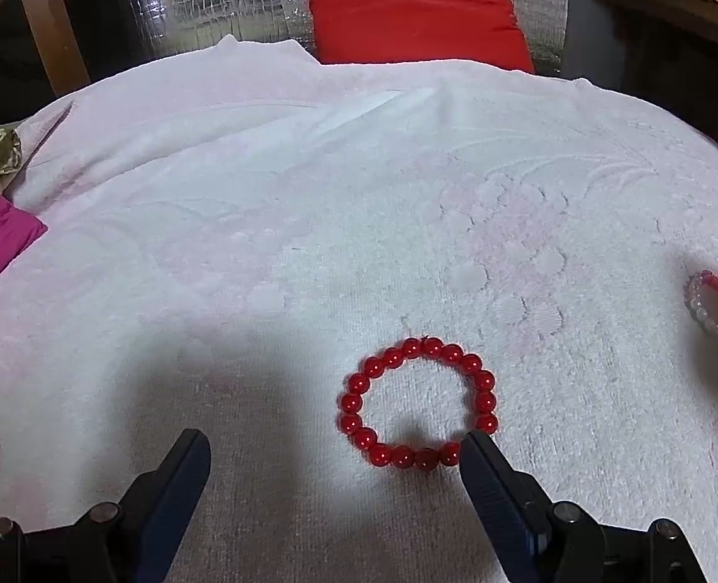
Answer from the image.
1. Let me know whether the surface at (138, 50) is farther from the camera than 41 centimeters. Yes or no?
Yes
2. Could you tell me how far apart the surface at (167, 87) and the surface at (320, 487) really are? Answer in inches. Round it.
Roughly 19 inches.
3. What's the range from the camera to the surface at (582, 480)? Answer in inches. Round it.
I'd say 5 inches.
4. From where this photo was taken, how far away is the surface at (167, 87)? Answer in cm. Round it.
The camera is 39 centimeters from the surface at (167, 87).
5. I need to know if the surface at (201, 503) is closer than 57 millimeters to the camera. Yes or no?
No
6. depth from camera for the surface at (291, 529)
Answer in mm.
116 millimeters, roughly.
